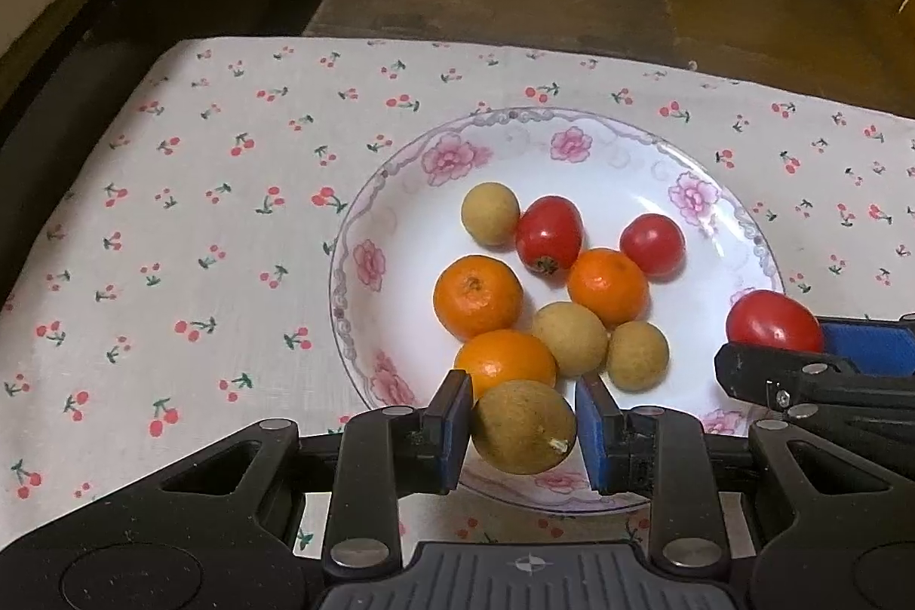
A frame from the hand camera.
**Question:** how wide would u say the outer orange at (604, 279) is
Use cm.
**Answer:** 3cm

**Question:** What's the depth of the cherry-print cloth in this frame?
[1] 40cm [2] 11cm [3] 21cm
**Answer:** [3] 21cm

